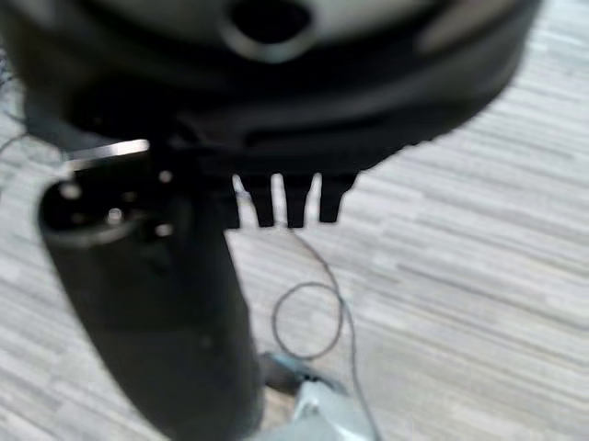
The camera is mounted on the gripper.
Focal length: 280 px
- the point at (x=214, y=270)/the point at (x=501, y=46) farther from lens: The point at (x=214, y=270)
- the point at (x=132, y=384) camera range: 7.7 centimetres
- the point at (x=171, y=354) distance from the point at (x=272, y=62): 7.2 centimetres
